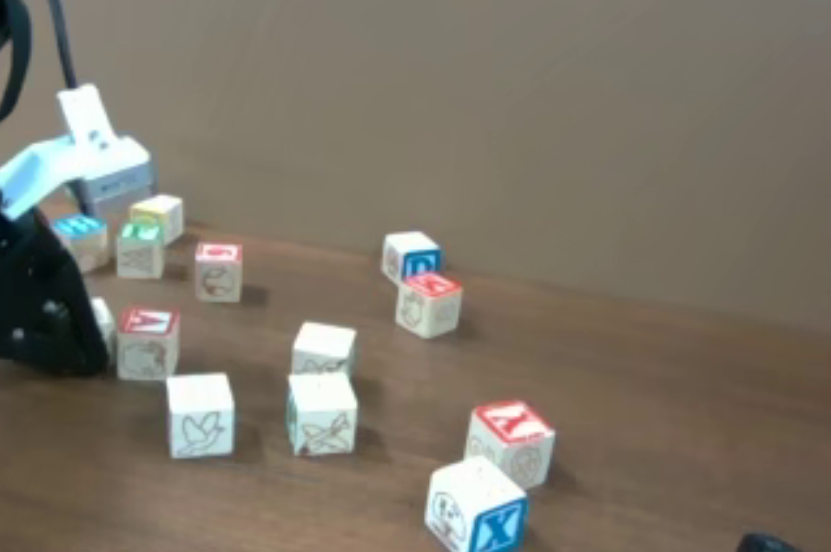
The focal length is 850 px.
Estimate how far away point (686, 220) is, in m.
0.583
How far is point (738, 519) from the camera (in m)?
0.396
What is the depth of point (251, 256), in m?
0.633
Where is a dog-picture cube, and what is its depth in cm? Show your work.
Position in the image: (514, 438)
Opposite edges: (473, 417), (550, 460)
Apparent size = sqrt((550 - 473)^2 + (460 - 417)^2) = 88 px
True size ≈ 4.2 cm
Distance from the camera = focal length * true size / apparent size = 850 * 4.2 / 88 = 40.6 cm
